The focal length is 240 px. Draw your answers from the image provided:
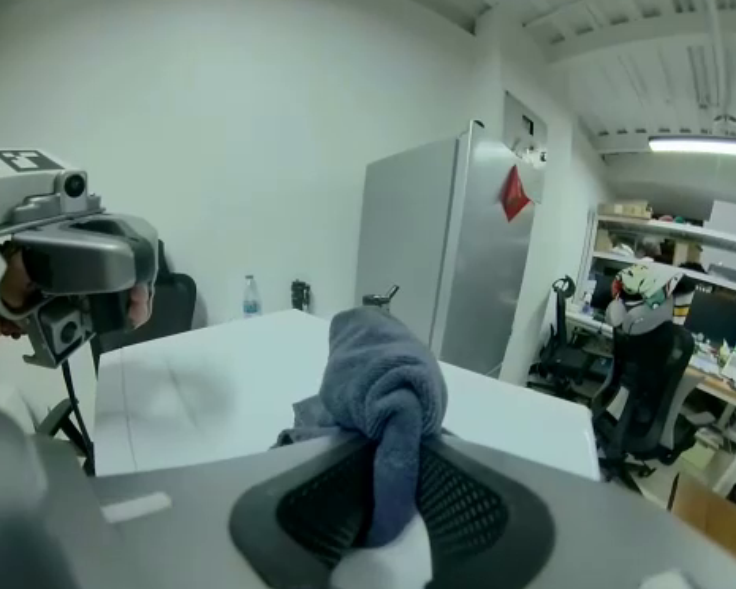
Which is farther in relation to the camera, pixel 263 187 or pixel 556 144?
pixel 556 144

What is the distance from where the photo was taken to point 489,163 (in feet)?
2.002

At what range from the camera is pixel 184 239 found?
35.01 inches

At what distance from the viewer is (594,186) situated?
193.9 centimetres

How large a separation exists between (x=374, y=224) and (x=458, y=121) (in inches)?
36.03

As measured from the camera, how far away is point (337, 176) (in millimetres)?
1062

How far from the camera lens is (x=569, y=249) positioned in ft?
6.131

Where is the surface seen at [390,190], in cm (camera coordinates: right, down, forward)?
(7.7, -39.3, 86.9)

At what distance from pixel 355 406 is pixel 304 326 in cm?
27.8

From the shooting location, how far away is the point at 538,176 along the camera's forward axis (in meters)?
1.233

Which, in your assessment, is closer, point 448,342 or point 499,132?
point 448,342

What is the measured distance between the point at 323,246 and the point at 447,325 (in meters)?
0.703

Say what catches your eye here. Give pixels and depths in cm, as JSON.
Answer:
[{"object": "cloth", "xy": [382, 382], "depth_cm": 8.9}]

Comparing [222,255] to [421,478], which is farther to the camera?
[222,255]

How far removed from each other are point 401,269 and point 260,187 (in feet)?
2.287

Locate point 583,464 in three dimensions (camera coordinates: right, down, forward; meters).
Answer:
(0.150, 0.120, 0.103)

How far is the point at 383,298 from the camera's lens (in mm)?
593

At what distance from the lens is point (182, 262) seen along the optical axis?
904mm
